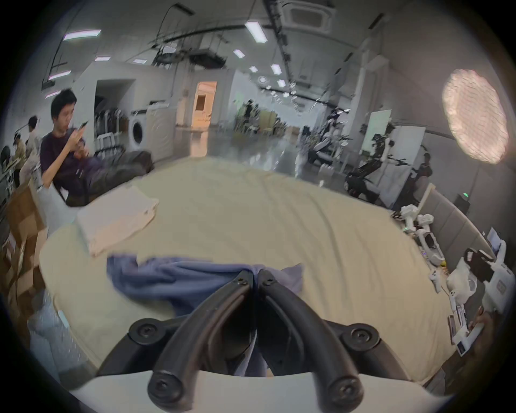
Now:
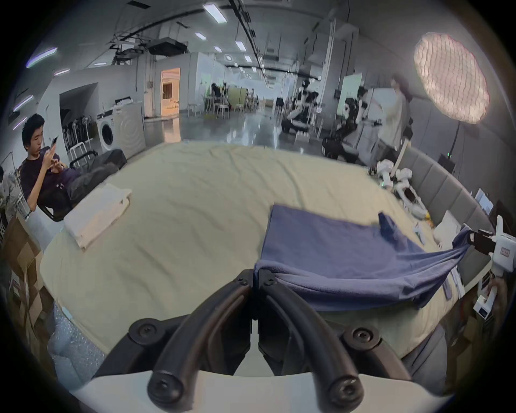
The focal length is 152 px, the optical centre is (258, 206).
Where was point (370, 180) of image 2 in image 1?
[394, 224]
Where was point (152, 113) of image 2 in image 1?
[183, 122]
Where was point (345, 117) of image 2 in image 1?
[371, 154]
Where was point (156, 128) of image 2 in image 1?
[185, 138]
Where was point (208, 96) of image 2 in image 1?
[239, 115]
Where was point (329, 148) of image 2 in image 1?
[352, 184]
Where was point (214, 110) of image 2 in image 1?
[244, 130]
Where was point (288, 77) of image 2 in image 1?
[317, 106]
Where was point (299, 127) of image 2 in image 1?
[324, 159]
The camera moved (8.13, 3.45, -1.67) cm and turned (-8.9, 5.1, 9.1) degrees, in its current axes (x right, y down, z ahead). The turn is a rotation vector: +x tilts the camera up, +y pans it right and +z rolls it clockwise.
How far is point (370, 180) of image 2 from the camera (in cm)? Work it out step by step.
Same point in image 1: (394, 224)
Lens distortion: too large to triangulate
Estimated depth ≈ 84.7 cm
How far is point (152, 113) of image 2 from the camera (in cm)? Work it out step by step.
Same point in image 1: (183, 122)
Lens distortion: too large to triangulate
Estimated depth ≈ 486.0 cm
